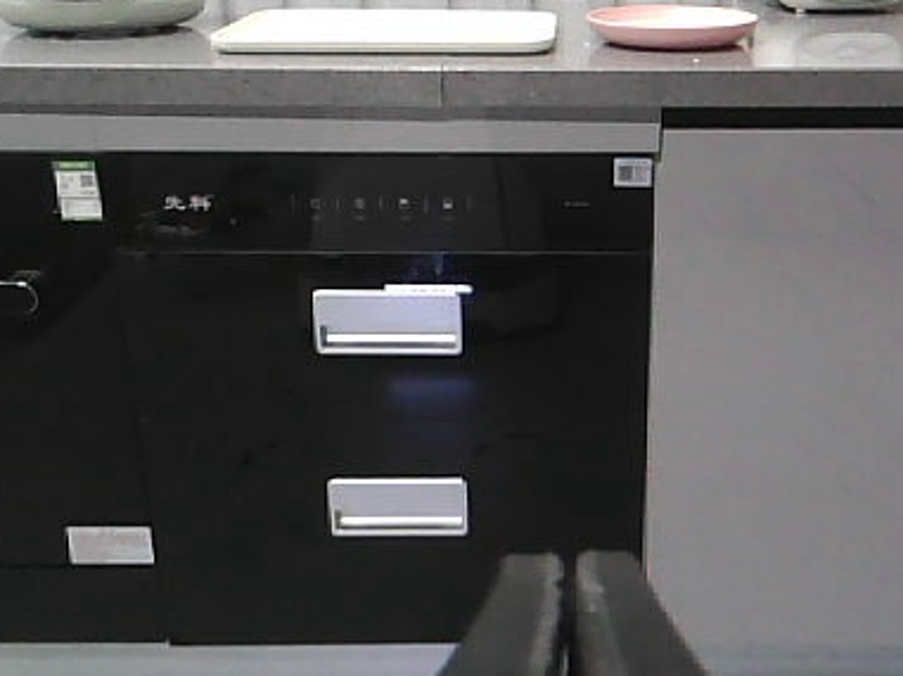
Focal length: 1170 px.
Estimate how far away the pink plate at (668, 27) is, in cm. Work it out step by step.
Physical span: about 17.5 cm
Edges: (593, 27), (752, 27)
Apparent span = 752 - 593 = 159 px
Depth = focal length * physical span / apparent span = 1170 * 17.5 / 159 = 128.8 cm
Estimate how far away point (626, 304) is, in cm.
129.8
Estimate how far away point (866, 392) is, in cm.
133.5
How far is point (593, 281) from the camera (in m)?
1.288
